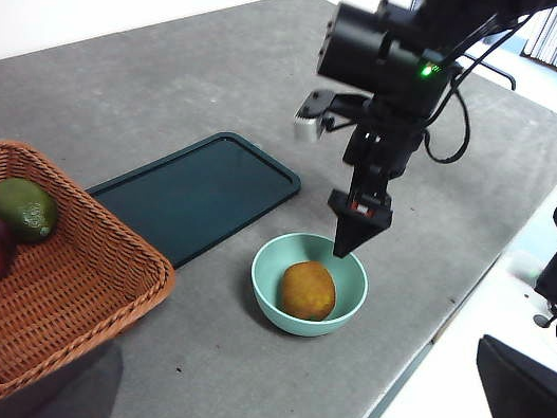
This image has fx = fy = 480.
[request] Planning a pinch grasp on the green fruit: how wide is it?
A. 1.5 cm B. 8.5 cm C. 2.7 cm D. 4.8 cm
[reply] D. 4.8 cm
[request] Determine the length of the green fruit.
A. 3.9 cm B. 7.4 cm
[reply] B. 7.4 cm
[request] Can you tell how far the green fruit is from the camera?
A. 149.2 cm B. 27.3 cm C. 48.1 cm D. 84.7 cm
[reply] C. 48.1 cm
